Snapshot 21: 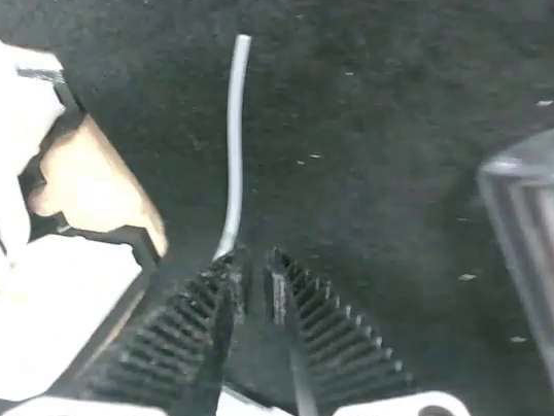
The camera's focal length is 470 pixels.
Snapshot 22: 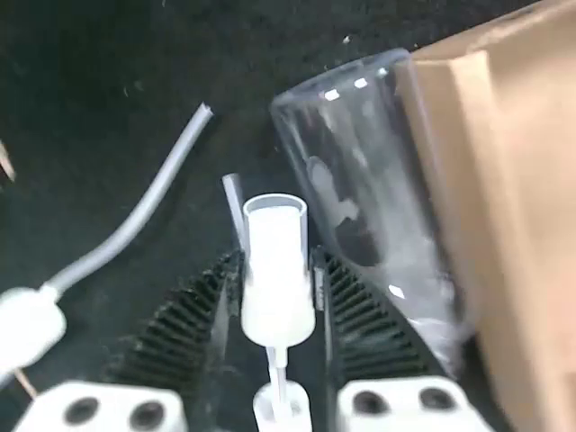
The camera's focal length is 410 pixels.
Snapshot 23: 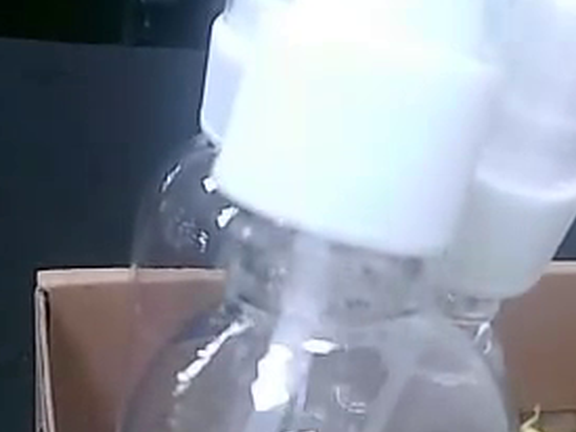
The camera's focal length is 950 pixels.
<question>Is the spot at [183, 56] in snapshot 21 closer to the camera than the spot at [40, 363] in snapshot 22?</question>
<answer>yes</answer>
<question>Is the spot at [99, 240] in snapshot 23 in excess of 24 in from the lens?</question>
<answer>no</answer>
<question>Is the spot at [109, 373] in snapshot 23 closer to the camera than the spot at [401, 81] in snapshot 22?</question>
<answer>no</answer>
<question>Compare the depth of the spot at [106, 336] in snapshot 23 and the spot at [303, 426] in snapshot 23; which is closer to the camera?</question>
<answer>spot at [303, 426] in snapshot 23</answer>
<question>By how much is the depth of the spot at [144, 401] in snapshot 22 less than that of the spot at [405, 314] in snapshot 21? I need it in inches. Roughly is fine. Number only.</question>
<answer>3</answer>
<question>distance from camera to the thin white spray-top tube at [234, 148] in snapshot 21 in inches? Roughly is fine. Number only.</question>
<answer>6</answer>
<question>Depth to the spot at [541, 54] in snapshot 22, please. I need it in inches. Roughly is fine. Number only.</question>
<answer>5</answer>
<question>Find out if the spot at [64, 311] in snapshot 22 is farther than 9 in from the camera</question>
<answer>no</answer>
